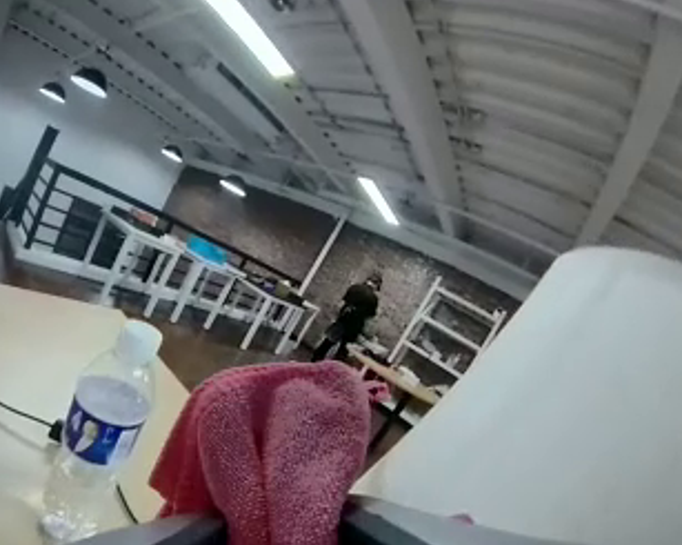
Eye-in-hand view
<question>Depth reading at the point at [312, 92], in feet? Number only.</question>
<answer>11.7</answer>
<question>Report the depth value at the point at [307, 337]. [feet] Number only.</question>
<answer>15.8</answer>
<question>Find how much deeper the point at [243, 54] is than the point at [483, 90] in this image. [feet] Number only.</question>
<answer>2.3</answer>
